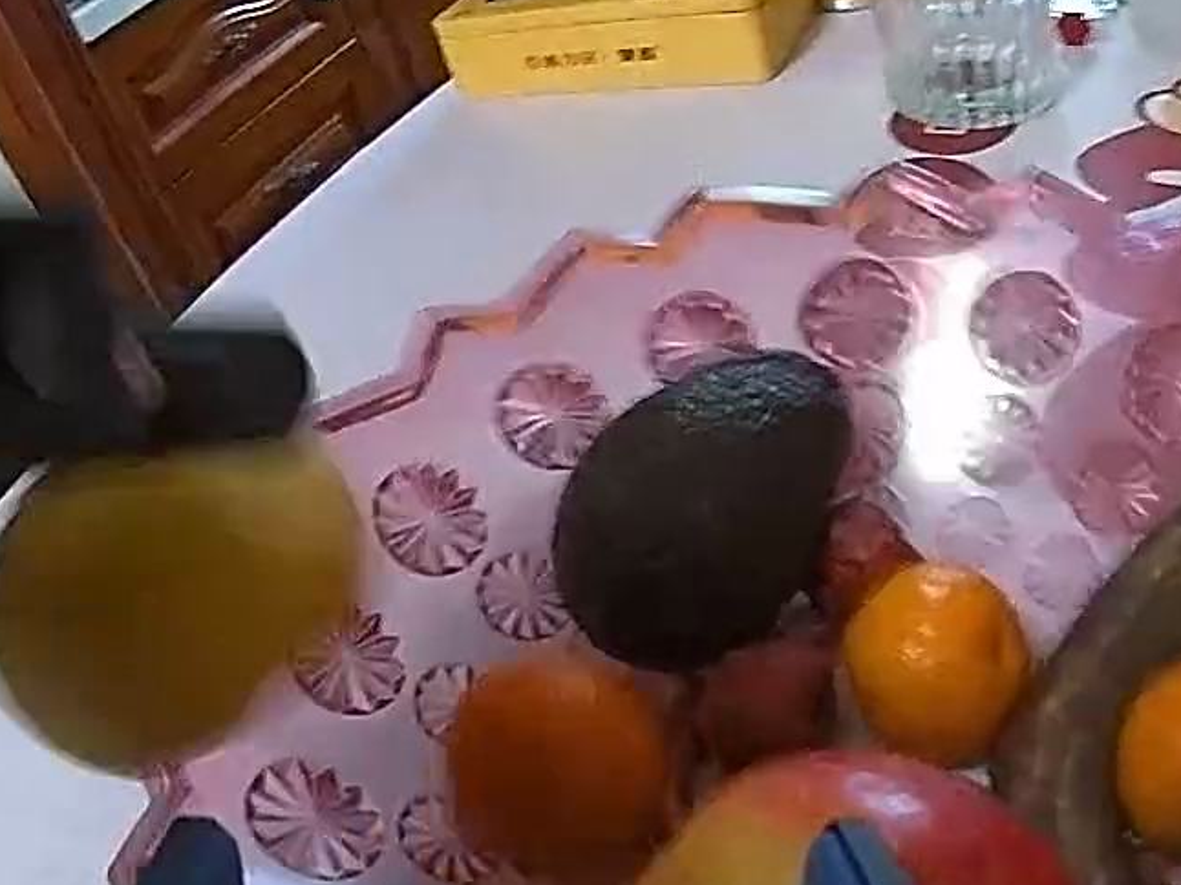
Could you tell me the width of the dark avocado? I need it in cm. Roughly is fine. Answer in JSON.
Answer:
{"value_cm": 6}
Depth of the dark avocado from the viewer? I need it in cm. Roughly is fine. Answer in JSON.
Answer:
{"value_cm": 23}
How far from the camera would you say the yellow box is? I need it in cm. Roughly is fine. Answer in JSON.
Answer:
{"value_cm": 49}
